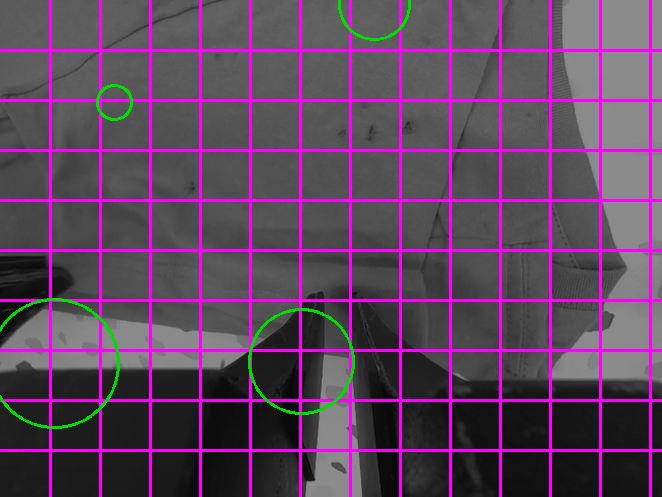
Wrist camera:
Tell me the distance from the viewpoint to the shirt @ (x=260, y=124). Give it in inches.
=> 7.2
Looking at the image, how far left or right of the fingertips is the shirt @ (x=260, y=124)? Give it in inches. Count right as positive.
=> -1.4
